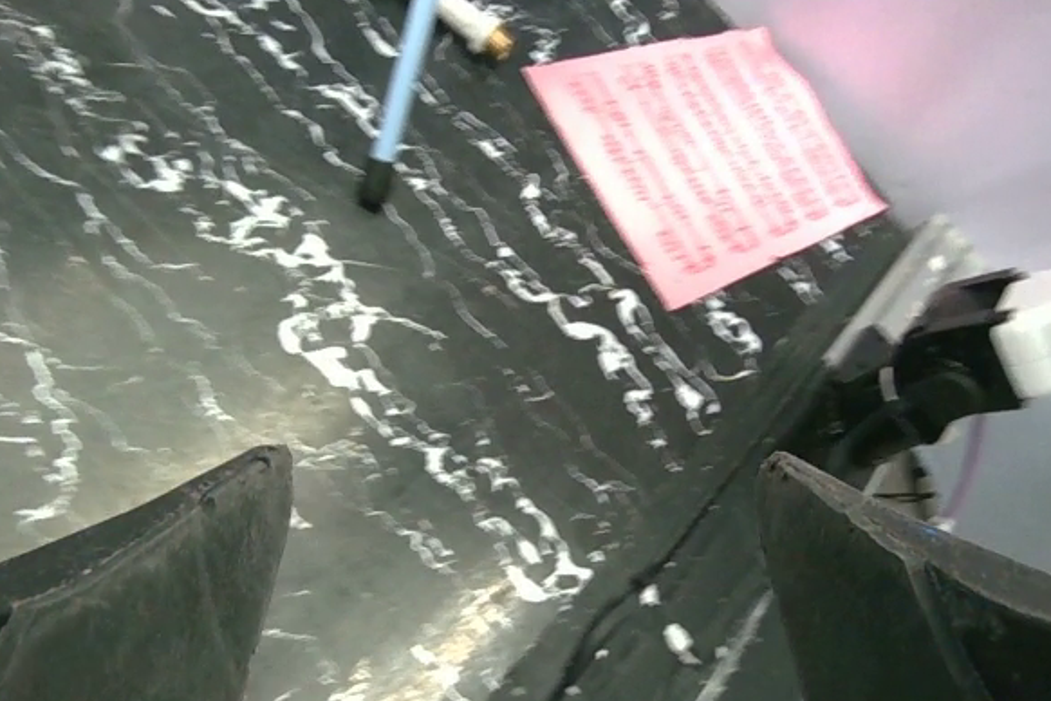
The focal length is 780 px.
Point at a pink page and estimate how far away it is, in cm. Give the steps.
Location: (688, 118)
Edge pixels: (647, 46), (776, 259)
Size in pixels = √((776 − 647)² + (259 − 46)²) = 249 px
Actual size ≈ 20.9 cm
Depth = focal length × actual size / size in pixels = 780 × 20.9 / 249 = 65.5 cm
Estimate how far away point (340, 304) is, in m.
0.436
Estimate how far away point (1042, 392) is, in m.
0.441
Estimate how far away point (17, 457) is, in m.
0.339
